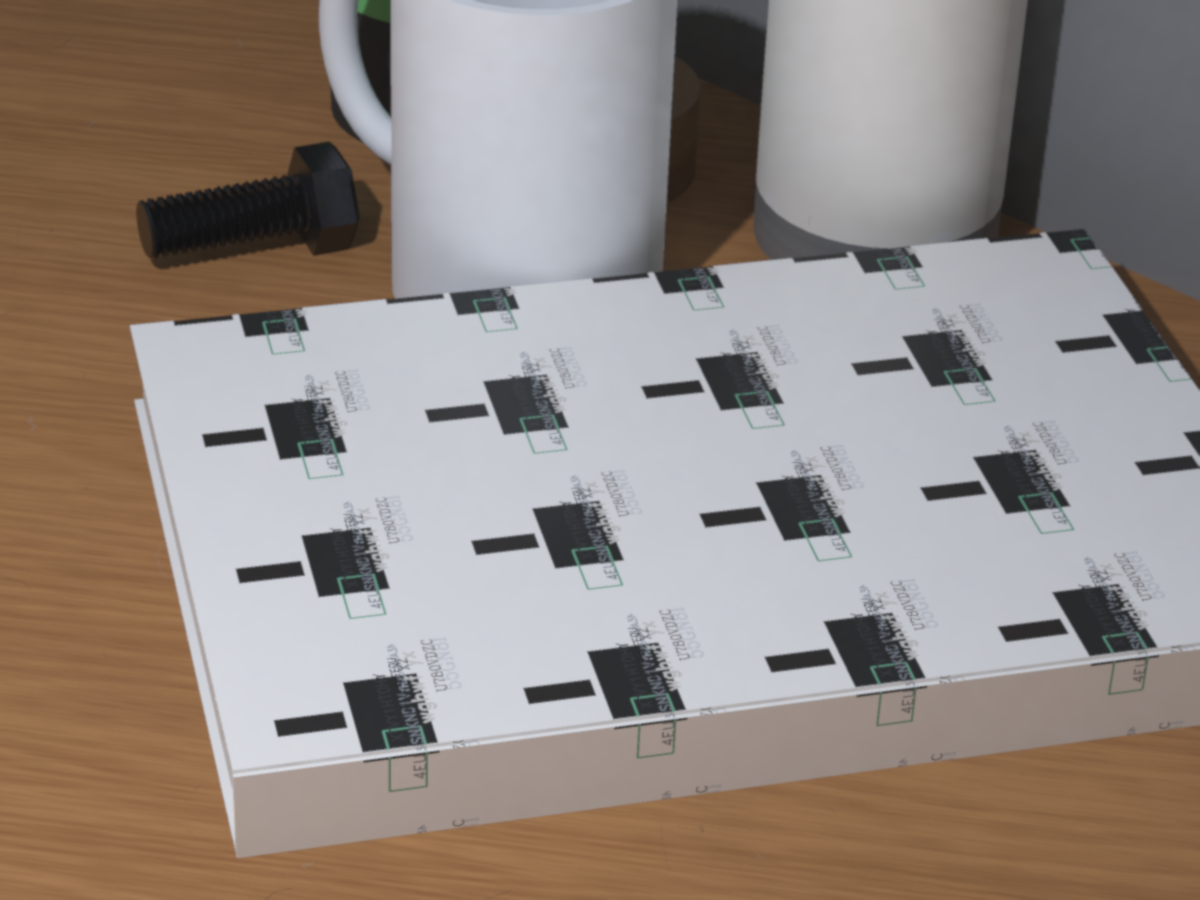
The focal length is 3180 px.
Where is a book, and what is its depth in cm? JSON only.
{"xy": [673, 532], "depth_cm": 70.0}
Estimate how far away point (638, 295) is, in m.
0.78
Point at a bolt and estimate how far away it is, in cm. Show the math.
Position in the image: (260, 209)
Edge pixels: (138, 229), (355, 192)
Apparent span = sqrt((355 - 138)^2 + (229 - 192)^2) = 220 px
Physical span: about 5.6 cm
Depth = focal length * physical span / apparent span = 3180 * 5.6 / 220 = 80.9 cm
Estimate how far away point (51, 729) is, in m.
0.67
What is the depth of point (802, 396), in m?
0.75
